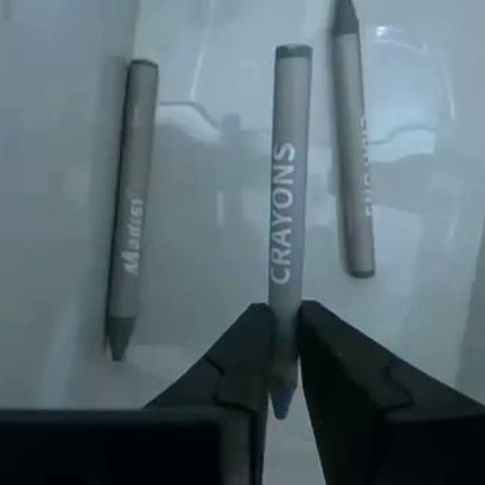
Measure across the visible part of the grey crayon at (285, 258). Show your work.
Physical size ≈ 8.2 cm
Edge pixels: (280, 418), (293, 45)
Apparent size = √((293 − 280)² + (418 − 45)²) = 373 px
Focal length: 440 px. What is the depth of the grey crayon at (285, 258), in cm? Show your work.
Distance from the camera = focal length × physical size ÷ apparent size = 440 × 8.2 ÷ 373 = 9.7 cm
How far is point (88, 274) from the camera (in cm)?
11.0
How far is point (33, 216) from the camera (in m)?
0.073
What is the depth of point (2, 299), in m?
0.066
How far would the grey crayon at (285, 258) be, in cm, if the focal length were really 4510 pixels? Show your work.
Distance from the camera = focal length × physical size ÷ apparent size = 4510 × 8.2 ÷ 373 = 99.1 cm
